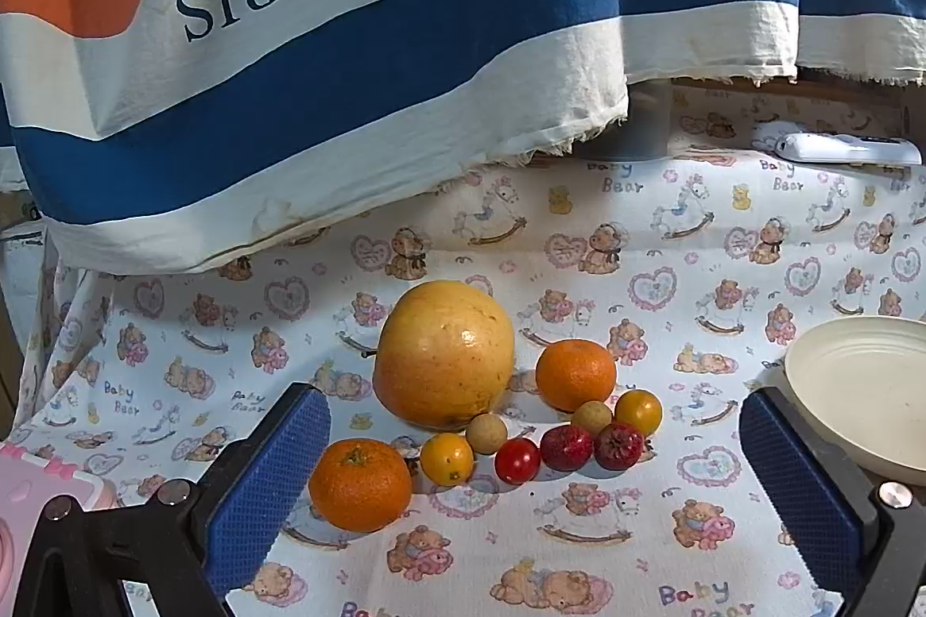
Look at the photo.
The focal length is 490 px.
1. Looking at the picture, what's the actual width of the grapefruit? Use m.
about 0.074 m
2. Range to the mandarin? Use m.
about 0.189 m
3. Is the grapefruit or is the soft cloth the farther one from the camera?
the grapefruit
